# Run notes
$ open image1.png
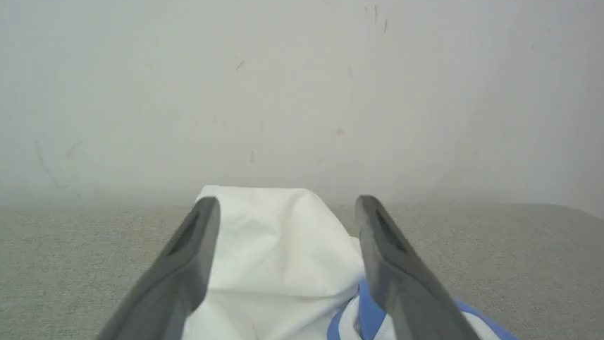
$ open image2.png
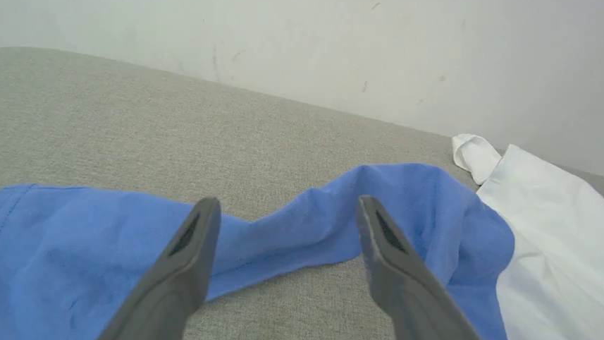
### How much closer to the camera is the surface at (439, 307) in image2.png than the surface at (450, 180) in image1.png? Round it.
0.54 m.

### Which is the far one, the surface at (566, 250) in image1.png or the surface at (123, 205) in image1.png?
The surface at (123, 205) in image1.png.

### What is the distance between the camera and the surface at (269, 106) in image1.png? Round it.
About 0.46 m.

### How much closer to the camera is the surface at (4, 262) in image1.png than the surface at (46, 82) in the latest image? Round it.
0.09 m.

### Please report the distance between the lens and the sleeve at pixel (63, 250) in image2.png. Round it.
About 0.18 m.

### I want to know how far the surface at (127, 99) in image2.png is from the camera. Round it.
About 0.35 m.

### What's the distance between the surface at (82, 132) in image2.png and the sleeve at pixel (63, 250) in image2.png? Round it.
About 0.14 m.

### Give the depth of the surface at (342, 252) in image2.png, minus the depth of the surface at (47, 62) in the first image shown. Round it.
-0.14 m.

